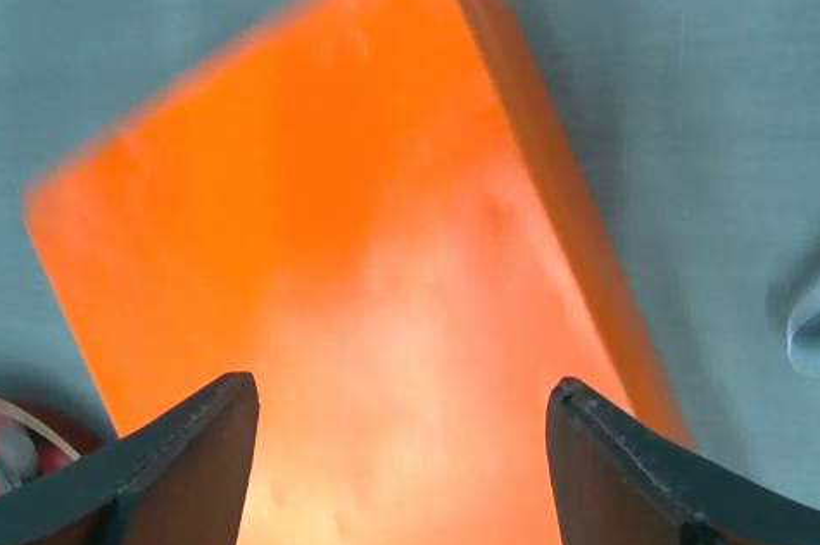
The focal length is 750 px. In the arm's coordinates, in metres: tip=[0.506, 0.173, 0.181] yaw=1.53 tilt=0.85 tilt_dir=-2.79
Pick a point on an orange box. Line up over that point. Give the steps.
Orange box: pixel (325, 230)
Spot straight below the gripper: (512, 330)
Gap right in the image ~ -0.065 m
Gap up in the image ~ 0.030 m
Image right, in the arm's axes = (cos(yaw), sin(yaw)) = (cos(1.53), sin(1.53)) = (0.041, 0.999)
Image up, in the arm's axes = (-sin(yaw), cos(yaw)) = (-0.999, 0.041)
Move = gap right * image right + gap up * image up = -0.065 * (0.041, 0.999) + 0.030 * (-0.999, 0.041) = (-0.033, -0.064) m
Target = tip + move = (0.506, 0.173) + (-0.033, -0.064) = (0.473, 0.109) m
Distance to move = sqrt((-0.033)**2 + (-0.064)**2) = 0.072 m
Lined up before the move (within 0.02 m)? 0.072 >= 0.02, so no
